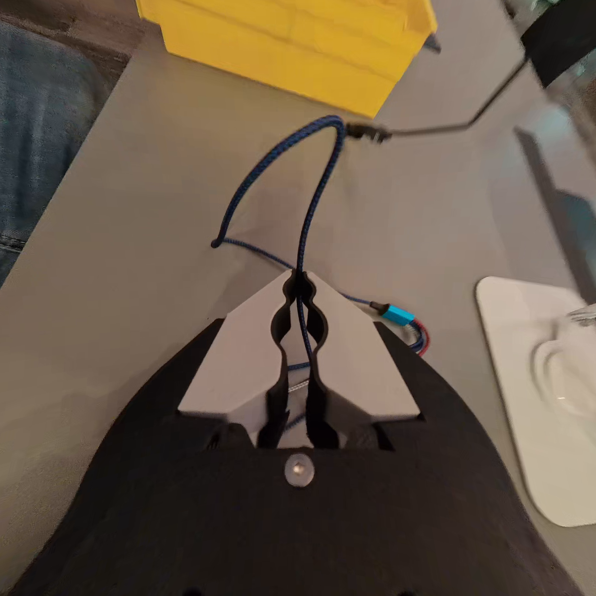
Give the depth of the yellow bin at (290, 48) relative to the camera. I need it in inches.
10.7
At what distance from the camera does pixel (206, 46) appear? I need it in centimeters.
27.8
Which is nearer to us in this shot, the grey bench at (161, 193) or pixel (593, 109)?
grey bench at (161, 193)
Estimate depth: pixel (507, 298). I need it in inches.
11.2
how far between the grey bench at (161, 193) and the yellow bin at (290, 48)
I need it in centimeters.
21.7
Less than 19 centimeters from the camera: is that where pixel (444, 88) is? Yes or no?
No
